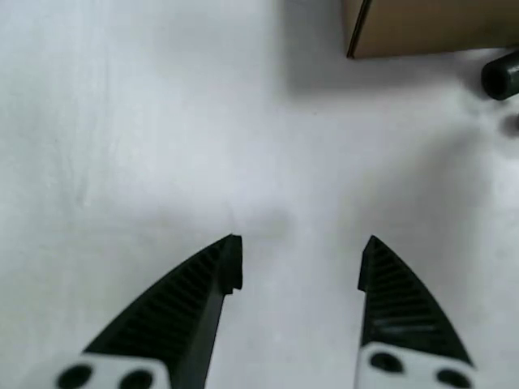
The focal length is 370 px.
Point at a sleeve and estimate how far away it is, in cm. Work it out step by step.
Pixel: (503, 73)
Opposite edges: (499, 57), (499, 100)
Size in pixels = 100 − 57 = 43 px
True size ≈ 1.8 cm
Depth = focal length × true size / size in pixels = 370 × 1.8 / 43 = 15.5 cm
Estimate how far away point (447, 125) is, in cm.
17.5
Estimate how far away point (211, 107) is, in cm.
18.4
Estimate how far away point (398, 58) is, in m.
0.183
